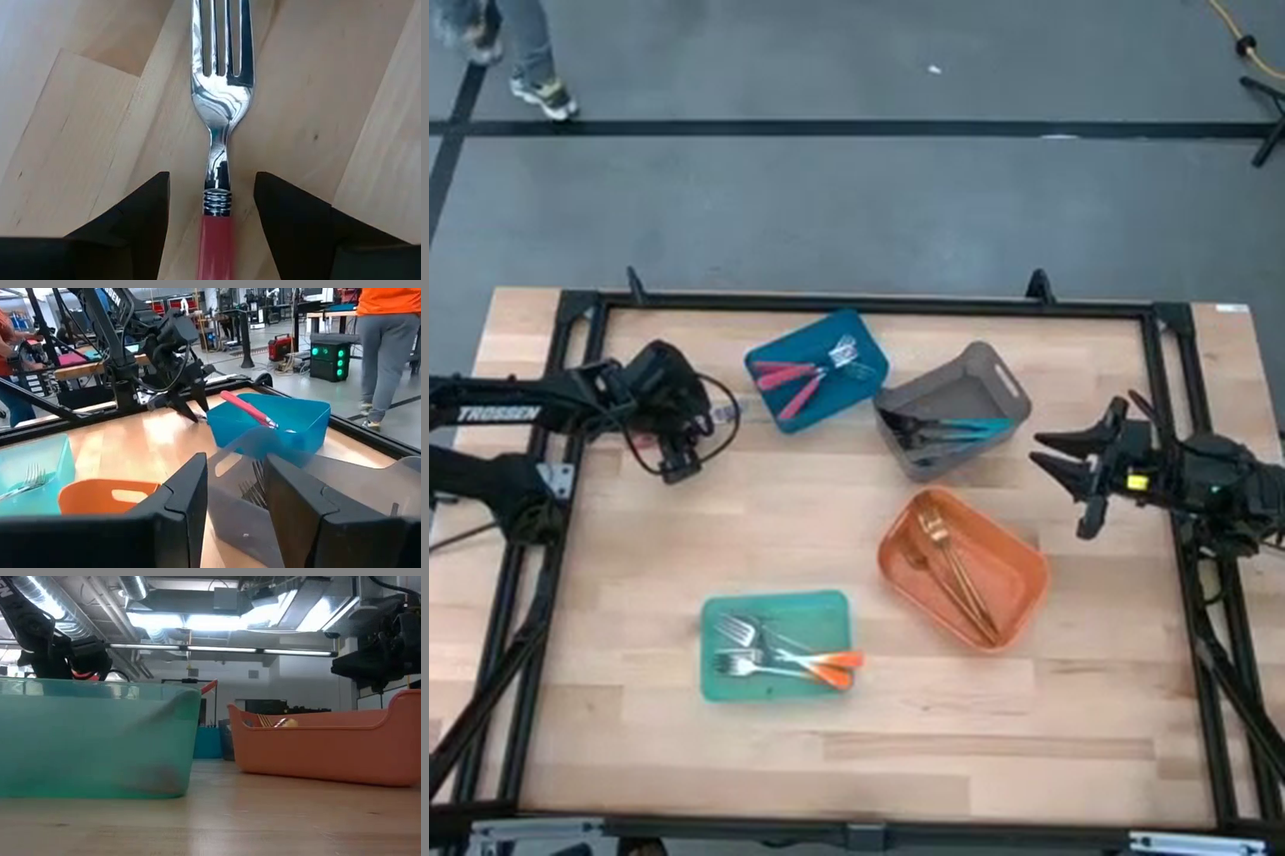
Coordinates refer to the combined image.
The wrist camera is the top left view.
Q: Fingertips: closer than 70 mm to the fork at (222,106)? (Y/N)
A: Y
